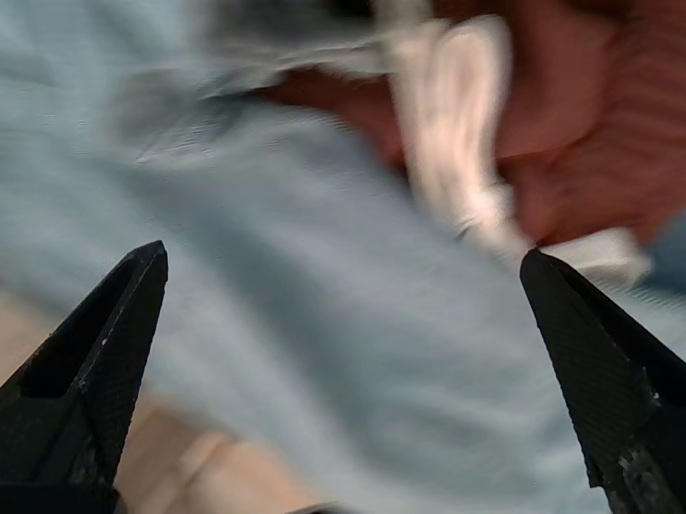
1. Depth to the denim seen at (293, 320), please.
The range from the camera to the denim seen at (293, 320) is 23.2 centimeters.
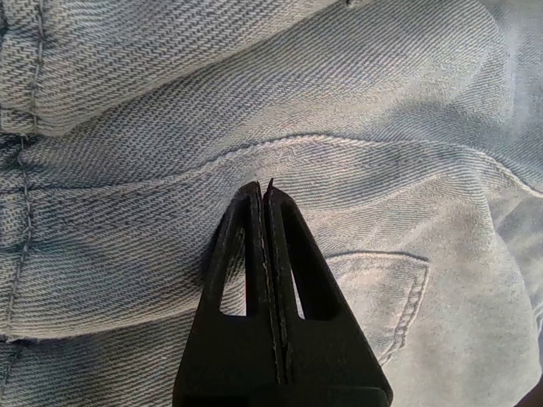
2. Depth to the denim seen at (141, 241), please.
The range from the camera to the denim seen at (141, 241) is 10.8 centimeters.
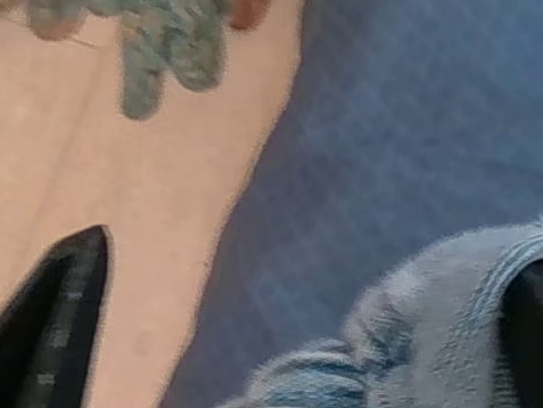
3. Depth to point (186, 113), please.
The range from the camera to point (186, 113) is 96.9 centimeters.
